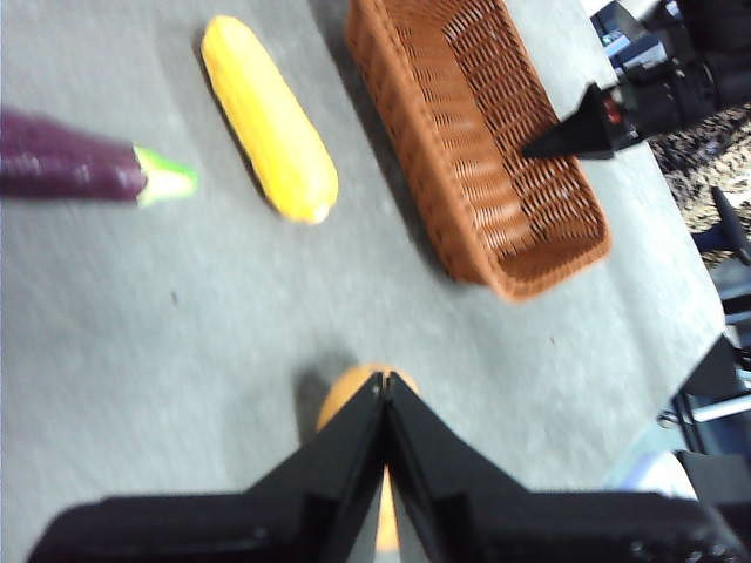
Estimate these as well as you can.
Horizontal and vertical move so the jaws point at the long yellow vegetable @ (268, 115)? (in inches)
Just 2.7 inches left and 2.1 inches up.
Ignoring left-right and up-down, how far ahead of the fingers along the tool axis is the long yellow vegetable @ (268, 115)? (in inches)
8.6 inches from the fingertips.
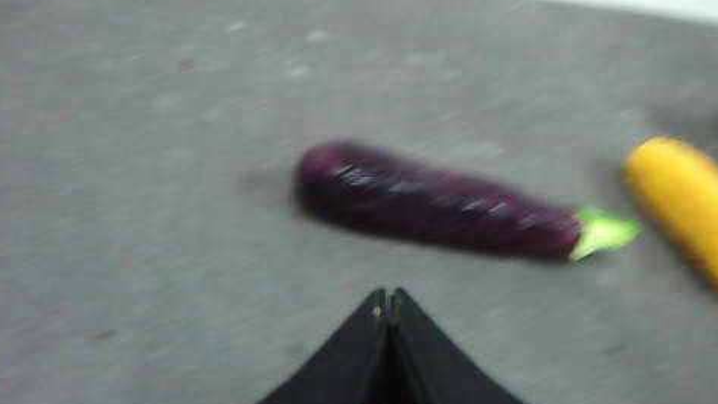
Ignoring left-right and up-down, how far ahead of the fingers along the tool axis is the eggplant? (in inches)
7.9 inches from the fingertips.
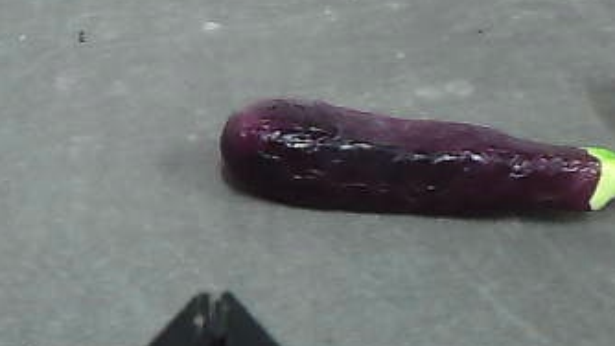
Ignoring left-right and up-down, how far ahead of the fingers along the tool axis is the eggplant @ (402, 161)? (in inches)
7.8 inches from the fingertips.
